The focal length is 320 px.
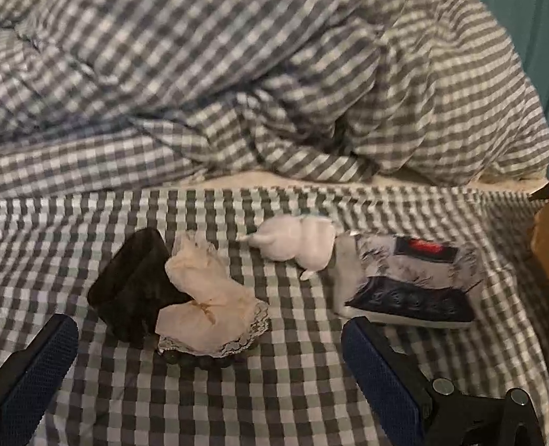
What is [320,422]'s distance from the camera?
182 millimetres

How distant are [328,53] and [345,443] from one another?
32.5 centimetres

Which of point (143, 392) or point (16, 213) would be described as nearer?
point (143, 392)

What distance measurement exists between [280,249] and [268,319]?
5.5cm

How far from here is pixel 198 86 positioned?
0.28 meters

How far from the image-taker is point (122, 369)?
18.3 centimetres

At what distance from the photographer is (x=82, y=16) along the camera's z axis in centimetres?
19.9

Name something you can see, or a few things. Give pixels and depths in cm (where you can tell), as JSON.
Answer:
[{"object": "heaped checked duvet", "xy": [221, 67], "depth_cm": 27.1}, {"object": "small white bottle", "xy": [294, 240], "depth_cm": 25.0}, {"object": "cream lace-trimmed cloth", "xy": [208, 305]}, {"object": "printed tissue pack", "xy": [409, 284], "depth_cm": 22.4}]

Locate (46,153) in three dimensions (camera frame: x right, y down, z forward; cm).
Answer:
(-22.6, -7.3, 26.0)

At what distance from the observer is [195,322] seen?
188 mm

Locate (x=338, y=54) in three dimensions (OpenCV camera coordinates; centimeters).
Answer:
(6.9, -16.3, 28.2)

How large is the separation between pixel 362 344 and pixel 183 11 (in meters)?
0.27

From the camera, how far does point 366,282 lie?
23.2 cm

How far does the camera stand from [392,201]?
0.35 meters

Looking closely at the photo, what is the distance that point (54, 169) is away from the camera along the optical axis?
26.7cm

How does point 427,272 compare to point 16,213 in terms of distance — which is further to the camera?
point 16,213

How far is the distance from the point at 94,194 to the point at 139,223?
0.07 meters

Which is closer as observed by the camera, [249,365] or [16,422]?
[16,422]
